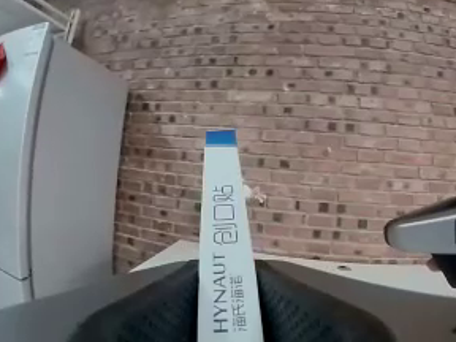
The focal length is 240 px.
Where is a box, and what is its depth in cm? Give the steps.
Position in the image: (228, 254)
Endpoints: (198, 263), (254, 263)
Size in the image = 254 - 198 = 56 px
Physical size ≈ 2.4 cm
Distance from the camera = focal length · physical size / size in the image = 240 · 2.4 / 56 = 10.3 cm
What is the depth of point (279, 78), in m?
1.064
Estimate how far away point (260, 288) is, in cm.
9.4
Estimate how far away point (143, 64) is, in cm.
122.4
